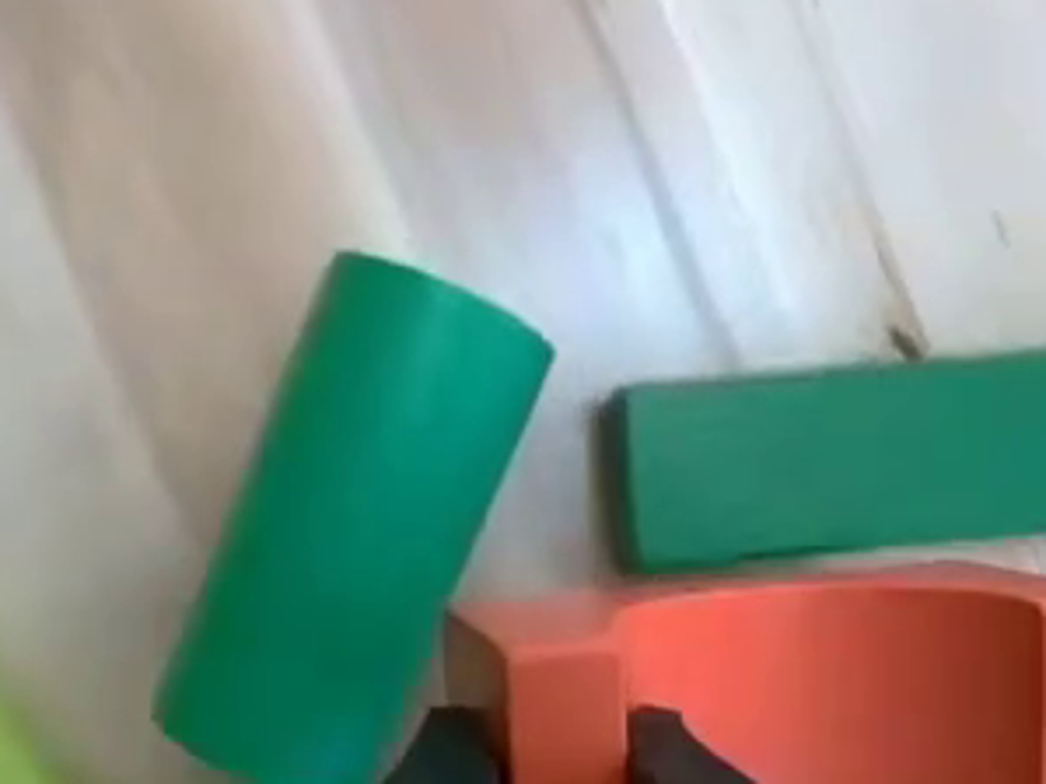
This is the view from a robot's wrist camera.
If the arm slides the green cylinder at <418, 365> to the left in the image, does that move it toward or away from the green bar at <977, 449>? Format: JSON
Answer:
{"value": "away from"}
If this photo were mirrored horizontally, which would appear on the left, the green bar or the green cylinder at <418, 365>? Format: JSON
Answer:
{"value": "the green bar"}
